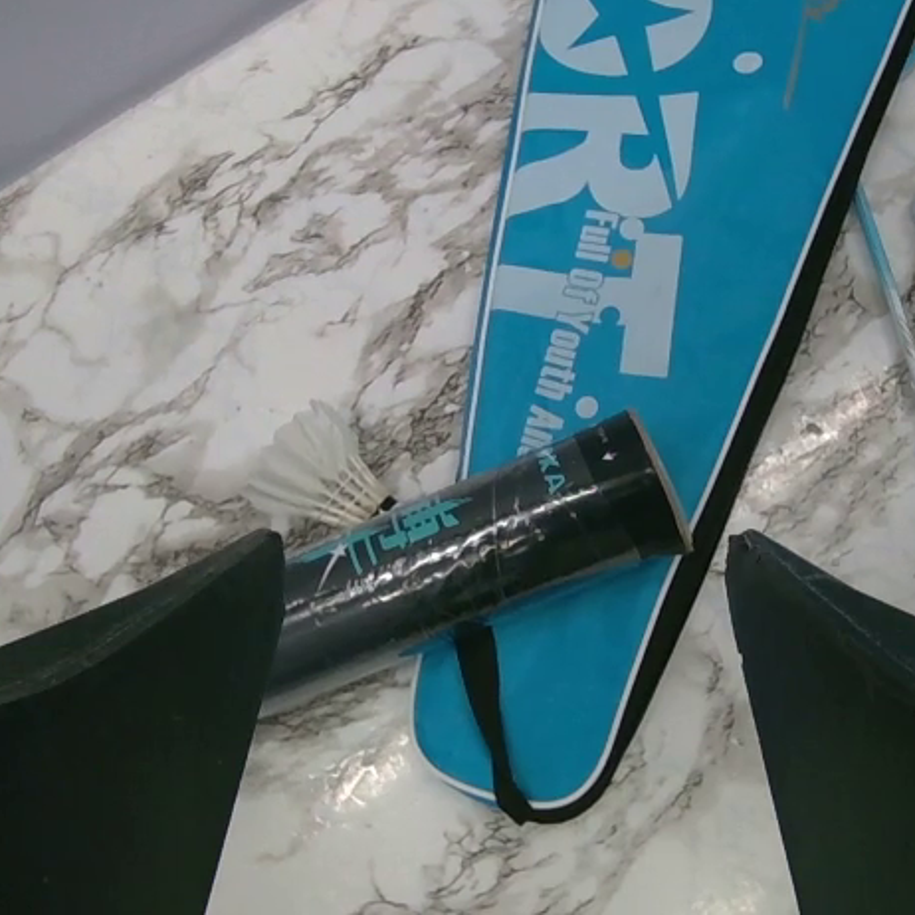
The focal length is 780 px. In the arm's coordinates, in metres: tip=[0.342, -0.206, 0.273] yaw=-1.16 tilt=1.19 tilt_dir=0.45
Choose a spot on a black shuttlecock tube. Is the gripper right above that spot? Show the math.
Black shuttlecock tube: pixel (474, 549)
Where the gripper would land: (577, 641)
Gap right in the picture ≈ -0.038 m
Gap up in the picture ≈ 0.033 m
Picture right, in the arm's axes = (cos(yaw), sin(yaw)) = (cos(-1.16), sin(-1.16)) = (0.399, -0.917)
Picture up, in the arm's axes = (-sin(yaw), cos(yaw)) = (0.917, 0.399)
Move = gap right * picture right + gap up * picture up = -0.038 * (0.399, -0.917) + 0.033 * (0.917, 0.399) = (0.015, 0.048) m
Goal = tip + move = (0.342, -0.206) + (0.015, 0.048) = (0.357, -0.158) m
Distance to move = sqrt(0.015^2 + 0.048^2) = 0.050 m
Lined up (within 0.02 m)? 0.050 >= 0.02, so no
